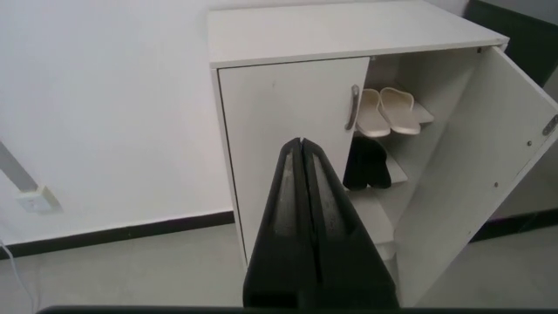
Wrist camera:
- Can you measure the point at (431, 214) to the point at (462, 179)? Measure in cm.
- About 16.7 centimeters.
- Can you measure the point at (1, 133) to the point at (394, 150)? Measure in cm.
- About 113.1 centimeters.
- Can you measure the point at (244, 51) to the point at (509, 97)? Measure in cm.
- About 47.4 centimeters.
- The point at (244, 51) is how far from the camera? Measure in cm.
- About 45.0 centimeters.
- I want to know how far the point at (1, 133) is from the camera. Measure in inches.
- About 29.3 inches.
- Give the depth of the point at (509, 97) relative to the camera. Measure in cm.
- About 50.2 centimeters.
